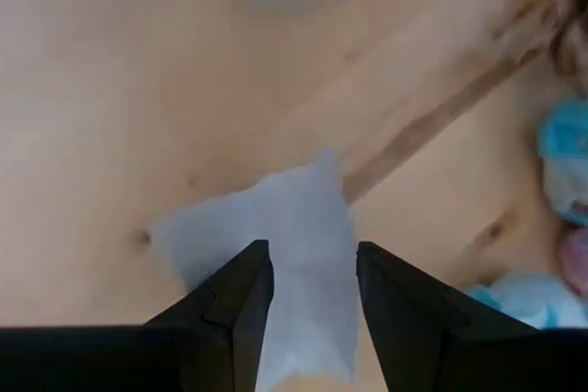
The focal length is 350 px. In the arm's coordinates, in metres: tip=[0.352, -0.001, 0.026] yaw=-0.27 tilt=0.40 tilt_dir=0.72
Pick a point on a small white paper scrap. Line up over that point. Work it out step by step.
Small white paper scrap: at (293, 228)
Spot straight below the gripper: (296, 249)
Offset right in the picture ≈ -0.001 m
Offset up in the picture ≈ 0.008 m
Picture right, in the arm's axes = (cos(yaw), sin(yaw)) = (cos(-0.27), sin(-0.27)) = (0.964, -0.267)
Picture up, in the arm's axes = (-sin(yaw), cos(yaw)) = (0.267, 0.964)
Move = offset right × picture right + offset up × picture up = -0.001 × (0.964, -0.267) + 0.008 × (0.267, 0.964) = (0.001, 0.008) m
New position = tip + move = (0.352, -0.001) + (0.001, 0.008) = (0.353, 0.007) m
Length of the move = √(0.001² + 0.008²) = 0.008 m
Lined up already (within 0.02 m)? 0.008 < 0.02, so yes
